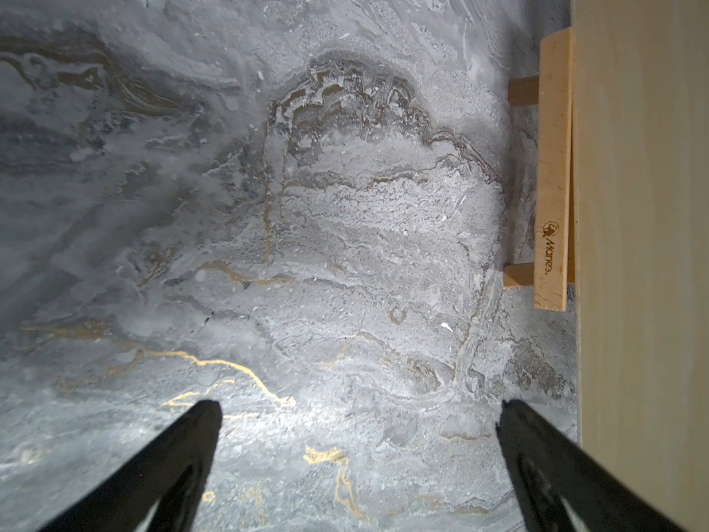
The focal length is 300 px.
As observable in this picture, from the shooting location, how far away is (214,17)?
0.140 meters

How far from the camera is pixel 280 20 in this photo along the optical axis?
0.511 feet

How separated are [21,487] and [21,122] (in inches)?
5.06

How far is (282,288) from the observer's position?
0.543ft

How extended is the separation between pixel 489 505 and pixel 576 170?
27.3 centimetres

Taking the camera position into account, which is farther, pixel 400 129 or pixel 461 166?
pixel 461 166

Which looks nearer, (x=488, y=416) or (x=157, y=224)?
(x=157, y=224)

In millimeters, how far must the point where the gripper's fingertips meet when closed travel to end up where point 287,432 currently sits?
94

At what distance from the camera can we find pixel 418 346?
219mm

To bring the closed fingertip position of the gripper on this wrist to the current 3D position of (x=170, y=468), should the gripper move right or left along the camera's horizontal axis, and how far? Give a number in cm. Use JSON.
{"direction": "left", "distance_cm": 4.9}

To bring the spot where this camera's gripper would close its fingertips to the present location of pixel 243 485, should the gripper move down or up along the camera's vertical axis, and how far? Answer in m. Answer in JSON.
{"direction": "down", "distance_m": 0.060}

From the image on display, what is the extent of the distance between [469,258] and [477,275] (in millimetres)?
17

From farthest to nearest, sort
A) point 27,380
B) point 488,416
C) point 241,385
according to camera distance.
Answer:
point 488,416 → point 241,385 → point 27,380

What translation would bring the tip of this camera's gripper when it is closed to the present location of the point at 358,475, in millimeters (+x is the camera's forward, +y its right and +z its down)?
(101, 0, 80)

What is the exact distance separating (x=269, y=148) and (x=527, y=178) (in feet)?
0.802

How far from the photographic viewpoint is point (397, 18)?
19.3 centimetres

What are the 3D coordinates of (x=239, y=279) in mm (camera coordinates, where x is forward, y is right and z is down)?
(154, -58, 6)

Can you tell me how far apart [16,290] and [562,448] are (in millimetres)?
184

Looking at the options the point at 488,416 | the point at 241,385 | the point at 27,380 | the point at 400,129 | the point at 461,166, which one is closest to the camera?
the point at 27,380

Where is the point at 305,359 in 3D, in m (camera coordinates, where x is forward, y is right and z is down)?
(0.174, -0.028, 0.050)

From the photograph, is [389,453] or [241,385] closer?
[241,385]

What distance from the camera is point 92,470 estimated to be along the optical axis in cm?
13.0

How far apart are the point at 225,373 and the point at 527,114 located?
31.9 cm

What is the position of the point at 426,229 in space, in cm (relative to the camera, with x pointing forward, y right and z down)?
(21.6, 5.3, -2.5)

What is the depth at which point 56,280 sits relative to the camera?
0.120m

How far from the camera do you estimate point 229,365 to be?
154mm

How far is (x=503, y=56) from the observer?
0.251 meters
